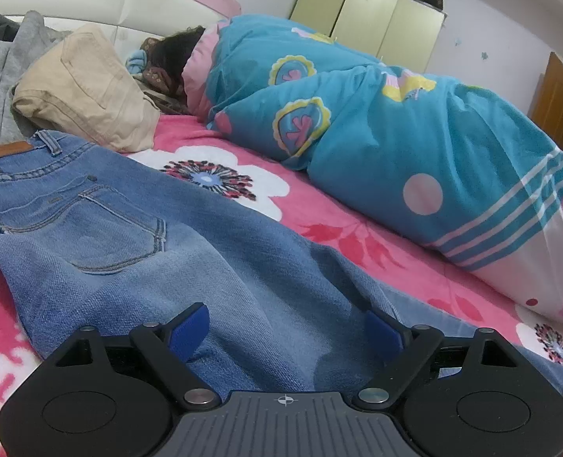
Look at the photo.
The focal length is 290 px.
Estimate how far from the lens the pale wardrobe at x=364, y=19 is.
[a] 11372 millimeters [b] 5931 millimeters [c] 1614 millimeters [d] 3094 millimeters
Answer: [c] 1614 millimeters
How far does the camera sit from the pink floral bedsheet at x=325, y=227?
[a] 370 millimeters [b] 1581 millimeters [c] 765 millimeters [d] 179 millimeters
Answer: [a] 370 millimeters
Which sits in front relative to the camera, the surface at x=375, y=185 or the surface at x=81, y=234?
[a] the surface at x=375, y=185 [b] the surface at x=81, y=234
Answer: [b] the surface at x=81, y=234
